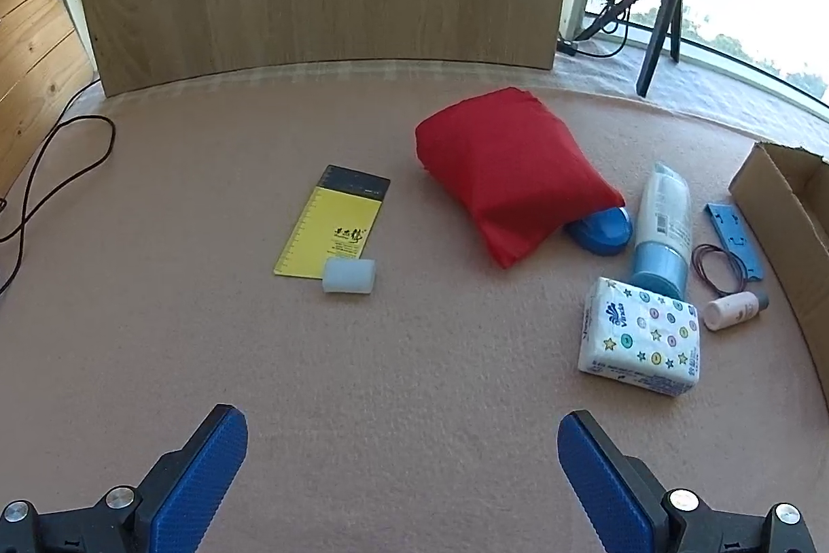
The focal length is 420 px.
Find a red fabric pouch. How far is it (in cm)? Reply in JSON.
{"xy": [500, 151], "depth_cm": 25.3}
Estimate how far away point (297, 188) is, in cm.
29.7
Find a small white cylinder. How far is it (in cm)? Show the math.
Pixel: (345, 277)
Edges: (323, 274), (374, 276)
Size in the image = √((374 − 323)² + (276 − 274)²) = 51 px
Real size ≈ 3.1 cm
Depth = focal length × real size / size in the image = 420 × 3.1 / 51 = 25.5 cm
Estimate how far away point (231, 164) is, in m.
0.313
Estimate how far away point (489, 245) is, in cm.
24.8
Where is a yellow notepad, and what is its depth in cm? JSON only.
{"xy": [333, 224], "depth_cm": 27.6}
